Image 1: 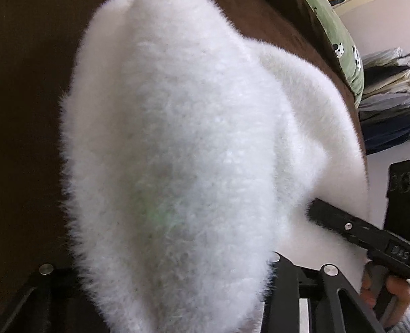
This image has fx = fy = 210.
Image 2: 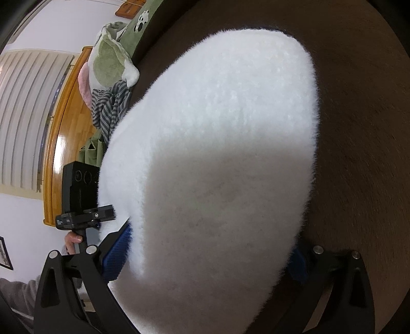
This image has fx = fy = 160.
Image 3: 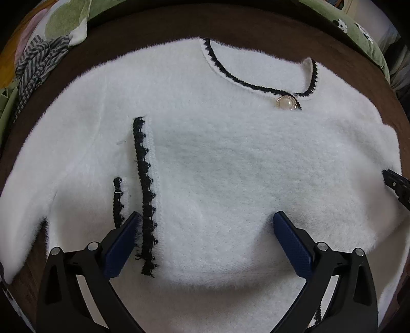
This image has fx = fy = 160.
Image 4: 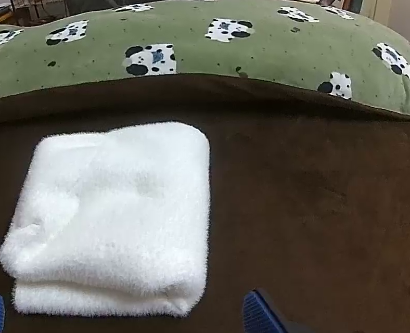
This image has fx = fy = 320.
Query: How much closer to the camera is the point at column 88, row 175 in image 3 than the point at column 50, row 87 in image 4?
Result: 0.414 m
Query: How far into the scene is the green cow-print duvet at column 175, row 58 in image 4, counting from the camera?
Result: approximately 0.545 m
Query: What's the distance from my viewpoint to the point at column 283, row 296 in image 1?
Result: approximately 0.058 m
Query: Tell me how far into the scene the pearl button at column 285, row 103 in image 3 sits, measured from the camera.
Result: approximately 0.122 m
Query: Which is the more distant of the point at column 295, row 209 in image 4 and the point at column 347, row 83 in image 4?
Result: the point at column 347, row 83 in image 4
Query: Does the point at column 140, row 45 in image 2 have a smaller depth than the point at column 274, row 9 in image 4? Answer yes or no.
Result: yes
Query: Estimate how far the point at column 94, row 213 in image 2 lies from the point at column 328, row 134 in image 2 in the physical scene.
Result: approximately 0.226 m
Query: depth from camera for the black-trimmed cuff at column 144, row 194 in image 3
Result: approximately 0.103 m
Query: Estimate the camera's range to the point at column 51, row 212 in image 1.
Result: approximately 0.099 m
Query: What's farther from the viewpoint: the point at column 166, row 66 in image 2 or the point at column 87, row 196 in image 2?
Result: the point at column 166, row 66 in image 2
